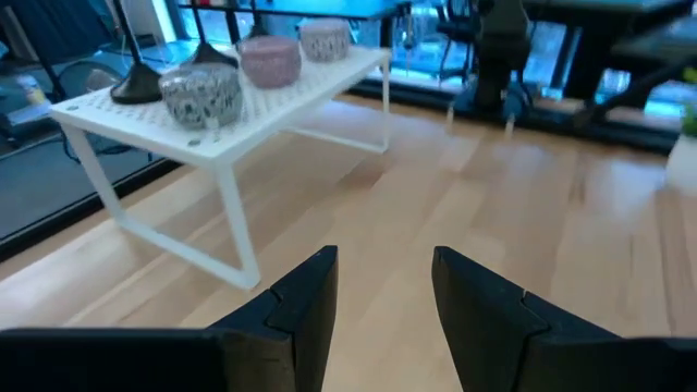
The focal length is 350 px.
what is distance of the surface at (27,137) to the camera 251.4 centimeters.
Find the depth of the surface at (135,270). 37.5 centimeters.
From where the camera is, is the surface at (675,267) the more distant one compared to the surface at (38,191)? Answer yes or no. No.
